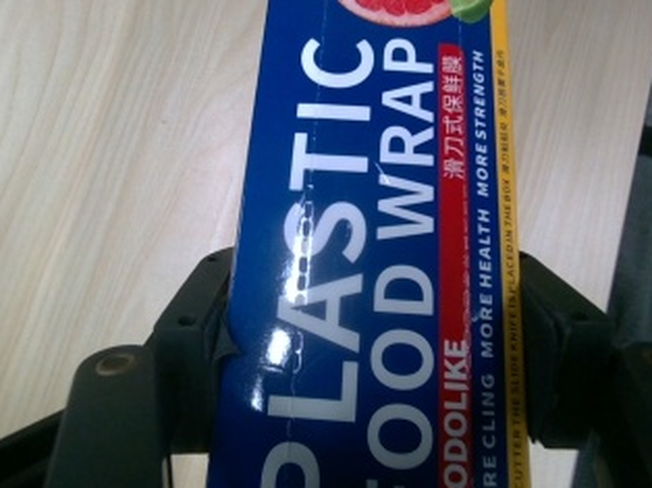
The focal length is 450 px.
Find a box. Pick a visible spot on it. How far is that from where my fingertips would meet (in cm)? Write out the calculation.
Where the fingertips would meet: at (358, 279), depth ~ 11.4 cm
Box: at (372, 401), depth ~ 7.5 cm
Ahead = object depth - fingertip depth = 7.5 - 11.4 = -3.9 cm
Right of the fingertips ~ -0.1 cm
Down from the fingertips ~ 1.8 cm
Total distance = sqrt(ahead**2 + right**2 + down**2) = sqrt((-3.9)**2 + (-0.1)**2 + 1.8**2) = 4.3 cm
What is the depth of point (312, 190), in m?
0.086
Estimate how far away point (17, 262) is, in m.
0.254
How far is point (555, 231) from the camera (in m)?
0.270
